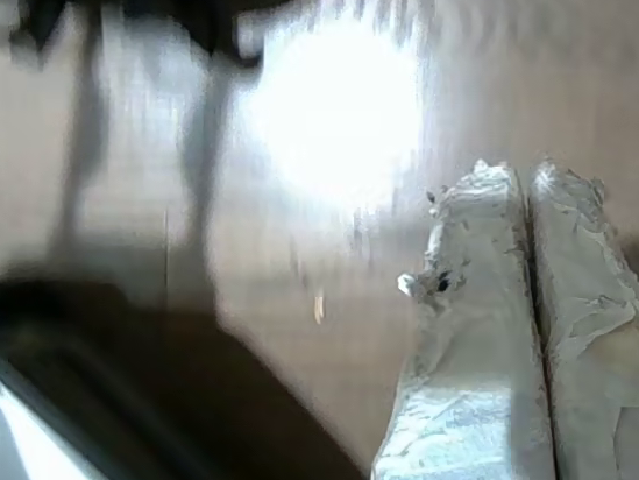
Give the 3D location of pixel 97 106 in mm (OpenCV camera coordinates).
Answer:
(-165, -102, 614)

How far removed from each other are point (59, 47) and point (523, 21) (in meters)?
0.352

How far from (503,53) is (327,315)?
0.241 m

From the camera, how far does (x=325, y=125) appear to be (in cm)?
58.2

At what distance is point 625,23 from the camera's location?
53.1 centimetres

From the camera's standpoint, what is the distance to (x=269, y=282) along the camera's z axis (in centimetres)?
60.1

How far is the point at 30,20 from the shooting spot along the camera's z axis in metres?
0.614

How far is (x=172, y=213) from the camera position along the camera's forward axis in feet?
2.002

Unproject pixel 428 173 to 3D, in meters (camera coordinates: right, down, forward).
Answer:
(0.084, -0.051, 0.571)

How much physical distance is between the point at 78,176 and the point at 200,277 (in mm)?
121

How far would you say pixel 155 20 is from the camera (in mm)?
600

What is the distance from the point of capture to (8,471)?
372 mm

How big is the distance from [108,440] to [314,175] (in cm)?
26.8

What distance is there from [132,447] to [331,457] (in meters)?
0.250

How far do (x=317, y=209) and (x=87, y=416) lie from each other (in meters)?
0.254

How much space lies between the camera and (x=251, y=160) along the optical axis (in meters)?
0.595

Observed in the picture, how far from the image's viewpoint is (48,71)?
61.8 cm

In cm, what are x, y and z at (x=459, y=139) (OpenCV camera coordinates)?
(10.7, -7.6, 56.3)
